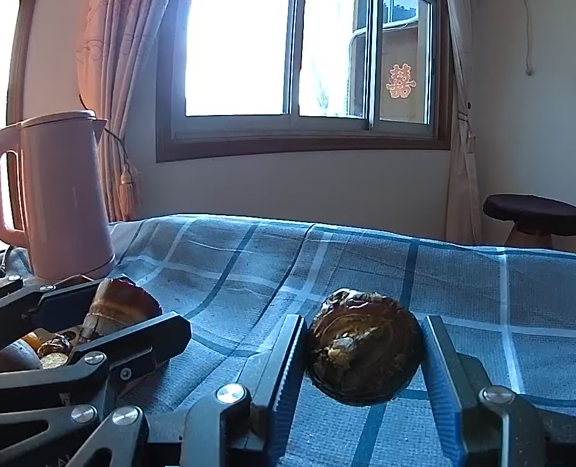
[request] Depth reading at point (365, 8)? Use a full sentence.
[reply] The range from the camera to point (365, 8) is 5.4 ft.
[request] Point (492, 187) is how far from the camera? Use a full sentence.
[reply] From where the picture was taken, point (492, 187) is about 7.3 ft away.
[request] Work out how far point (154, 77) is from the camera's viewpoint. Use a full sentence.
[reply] By my estimate, point (154, 77) is 3.6 ft from the camera.
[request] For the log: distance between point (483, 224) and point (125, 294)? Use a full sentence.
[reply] From point (483, 224) to point (125, 294) it is 8.1 ft.
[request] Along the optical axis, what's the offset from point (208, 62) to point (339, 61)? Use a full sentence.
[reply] With point (208, 62) set to zero depth, point (339, 61) sits at 1.3 ft.
